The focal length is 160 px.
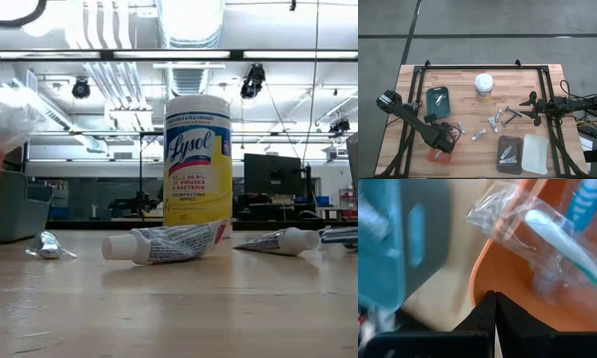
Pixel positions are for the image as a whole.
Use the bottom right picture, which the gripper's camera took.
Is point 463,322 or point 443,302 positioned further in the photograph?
point 443,302

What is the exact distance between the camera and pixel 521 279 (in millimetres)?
146

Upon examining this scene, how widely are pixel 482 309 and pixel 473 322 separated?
0.047ft

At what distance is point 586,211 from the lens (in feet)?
0.365

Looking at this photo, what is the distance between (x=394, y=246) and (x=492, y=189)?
0.479 ft

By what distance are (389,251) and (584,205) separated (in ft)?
0.721

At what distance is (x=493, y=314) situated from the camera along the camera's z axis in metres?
0.073

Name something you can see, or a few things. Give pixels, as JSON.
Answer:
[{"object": "wrapped teal-and-white toothbrush", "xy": [568, 249]}]

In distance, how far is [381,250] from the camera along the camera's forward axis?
0.220 m

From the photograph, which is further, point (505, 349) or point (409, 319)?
point (409, 319)

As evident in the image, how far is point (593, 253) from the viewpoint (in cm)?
12.3

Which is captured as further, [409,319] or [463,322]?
[409,319]

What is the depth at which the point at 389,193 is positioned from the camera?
0.624 ft

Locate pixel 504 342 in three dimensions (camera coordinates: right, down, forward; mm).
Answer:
(13, 37, 79)

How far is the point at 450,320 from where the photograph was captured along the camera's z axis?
238 millimetres

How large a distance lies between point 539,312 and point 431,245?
12.0cm

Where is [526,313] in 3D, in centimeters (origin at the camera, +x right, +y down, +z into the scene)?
(2.2, 2.1, 7.3)

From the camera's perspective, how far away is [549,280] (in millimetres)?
146
